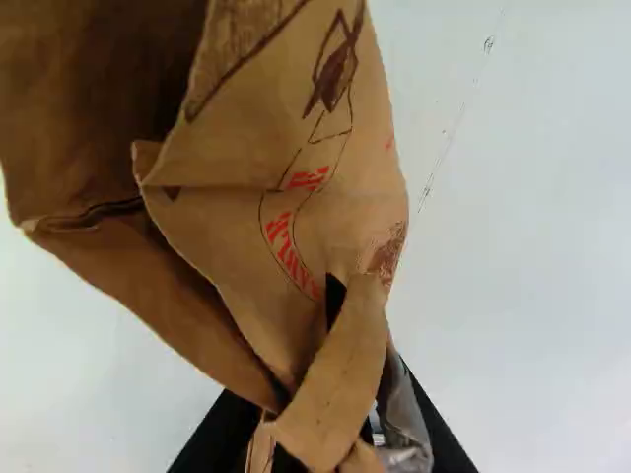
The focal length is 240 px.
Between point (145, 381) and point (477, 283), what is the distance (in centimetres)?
87.4

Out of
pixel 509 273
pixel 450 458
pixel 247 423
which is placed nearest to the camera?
pixel 450 458

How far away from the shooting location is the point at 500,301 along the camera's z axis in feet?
1.820

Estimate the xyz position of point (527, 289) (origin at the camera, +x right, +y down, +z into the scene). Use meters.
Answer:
(0.483, 0.104, 0.548)

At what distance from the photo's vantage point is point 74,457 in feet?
2.136

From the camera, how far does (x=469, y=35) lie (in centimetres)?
45.9

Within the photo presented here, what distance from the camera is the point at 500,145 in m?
0.496

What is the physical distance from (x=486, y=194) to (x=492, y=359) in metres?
0.406

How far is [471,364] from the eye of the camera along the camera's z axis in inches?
22.89

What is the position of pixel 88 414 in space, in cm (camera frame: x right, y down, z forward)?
(-65.4, 46.9, 62.2)

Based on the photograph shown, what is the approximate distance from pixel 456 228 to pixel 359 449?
1.786 ft

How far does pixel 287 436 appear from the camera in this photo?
0.275 ft

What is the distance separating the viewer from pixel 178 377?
603 millimetres

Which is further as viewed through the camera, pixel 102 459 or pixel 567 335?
pixel 102 459

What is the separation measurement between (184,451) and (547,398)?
0.878 meters

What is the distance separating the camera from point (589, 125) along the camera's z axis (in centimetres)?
48.4

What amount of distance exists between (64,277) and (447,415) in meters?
1.027

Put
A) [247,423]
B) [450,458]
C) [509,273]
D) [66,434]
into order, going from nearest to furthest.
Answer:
[450,458], [247,423], [509,273], [66,434]

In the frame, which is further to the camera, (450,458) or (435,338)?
(435,338)

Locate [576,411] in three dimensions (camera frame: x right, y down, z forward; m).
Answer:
(0.677, 0.446, 0.593)

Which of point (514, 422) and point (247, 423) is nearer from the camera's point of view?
point (247, 423)

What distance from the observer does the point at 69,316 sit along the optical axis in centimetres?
57.9

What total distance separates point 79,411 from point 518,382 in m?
1.180
